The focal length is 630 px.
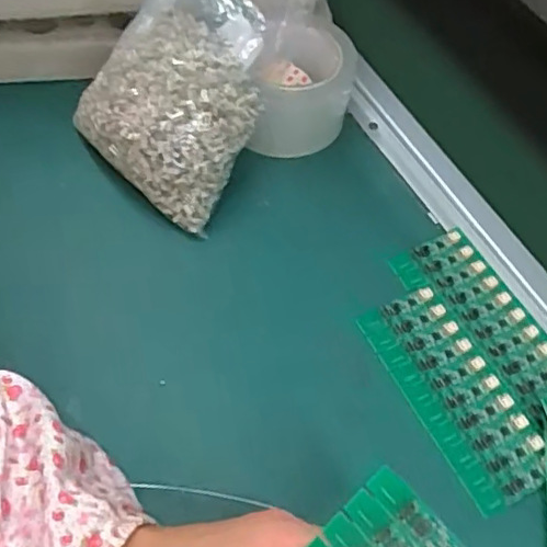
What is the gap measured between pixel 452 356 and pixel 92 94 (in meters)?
0.307

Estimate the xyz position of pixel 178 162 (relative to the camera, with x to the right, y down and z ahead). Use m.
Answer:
(-0.064, -0.074, 0.418)

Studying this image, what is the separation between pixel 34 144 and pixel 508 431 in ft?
1.316

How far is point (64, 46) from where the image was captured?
19.53 inches

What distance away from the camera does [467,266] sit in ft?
1.462

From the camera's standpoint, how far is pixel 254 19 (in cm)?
37.9

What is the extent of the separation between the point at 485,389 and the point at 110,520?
0.237 metres

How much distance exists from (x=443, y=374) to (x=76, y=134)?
334 mm

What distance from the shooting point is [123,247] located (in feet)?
1.514

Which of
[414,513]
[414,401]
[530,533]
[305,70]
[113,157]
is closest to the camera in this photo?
[414,513]

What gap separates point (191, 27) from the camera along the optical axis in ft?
1.463

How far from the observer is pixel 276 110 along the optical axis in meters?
0.463

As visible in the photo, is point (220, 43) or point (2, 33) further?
point (2, 33)

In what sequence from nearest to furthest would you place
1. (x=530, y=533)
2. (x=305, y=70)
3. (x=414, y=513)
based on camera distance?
(x=414, y=513) → (x=530, y=533) → (x=305, y=70)

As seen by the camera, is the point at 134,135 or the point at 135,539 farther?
the point at 134,135

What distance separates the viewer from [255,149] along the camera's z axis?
0.488 metres

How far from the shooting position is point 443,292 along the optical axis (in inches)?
17.09

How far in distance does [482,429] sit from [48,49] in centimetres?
42.5

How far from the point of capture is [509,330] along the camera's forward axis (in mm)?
421

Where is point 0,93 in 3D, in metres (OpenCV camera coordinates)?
(-0.226, -0.149, 0.511)

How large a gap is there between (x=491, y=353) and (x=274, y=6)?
260 millimetres

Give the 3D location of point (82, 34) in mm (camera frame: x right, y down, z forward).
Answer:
(-153, -191, 493)

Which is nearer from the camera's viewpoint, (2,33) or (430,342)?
(430,342)
